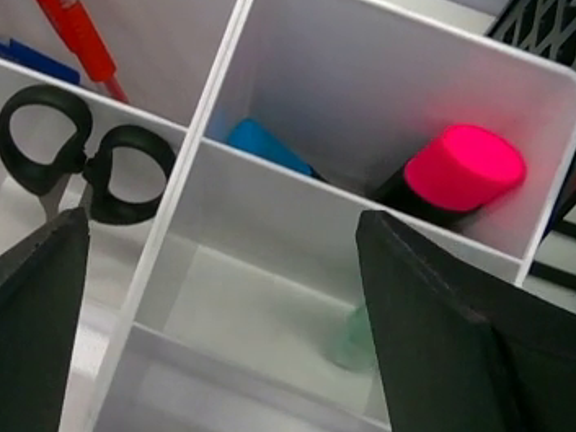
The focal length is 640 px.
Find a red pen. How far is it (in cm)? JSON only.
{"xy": [67, 15], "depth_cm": 20.8}
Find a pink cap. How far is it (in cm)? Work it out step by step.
Position in the image: (467, 167)
Edges: (429, 201), (504, 138)
Size in the image = sqrt((504 - 429)^2 + (201 - 138)^2) = 98 px
Physical size ≈ 3.1 cm
Depth = focal length * physical size / size in the image = 640 * 3.1 / 98 = 20.2 cm
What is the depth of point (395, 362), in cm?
11.9
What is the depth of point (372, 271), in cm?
13.7
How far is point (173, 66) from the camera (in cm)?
24.0
